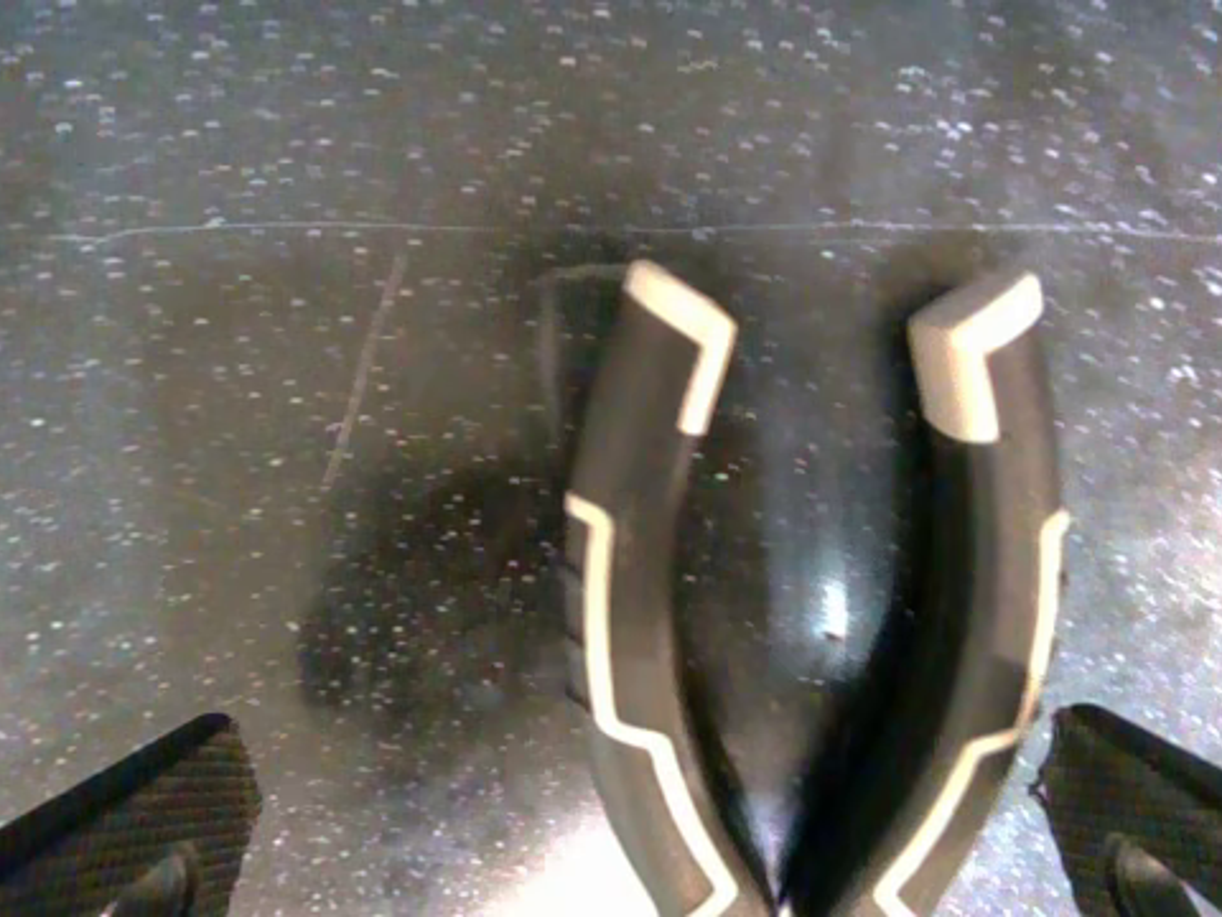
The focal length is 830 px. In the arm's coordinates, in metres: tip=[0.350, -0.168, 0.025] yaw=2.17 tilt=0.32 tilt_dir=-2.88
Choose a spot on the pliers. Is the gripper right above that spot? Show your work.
Pliers: at (625, 612)
Spot straight below the gripper: (631, 766)
Offset right in the picture ≈ -0.001 m
Offset up in the picture ≈ 0.020 m
Picture right, in the arm's axes = (cos(yaw), sin(yaw)) = (cos(2.17), sin(2.17)) = (-0.564, 0.826)
Picture up, in the arm's axes = (-sin(yaw), cos(yaw)) = (-0.826, -0.564)
Move = offset right · picture right + offset up · picture up = -0.001 · (-0.564, 0.826) + 0.020 · (-0.826, -0.564) = (-0.016, -0.012) m
Goal = tip + move = (0.350, -0.168) + (-0.016, -0.012) = (0.334, -0.180) m
Length of the move = √((-0.016)² + (-0.012)²) = 0.02000 m
Lined up (within 0.02 m)? 0.02000 ≥ 0.02, so no
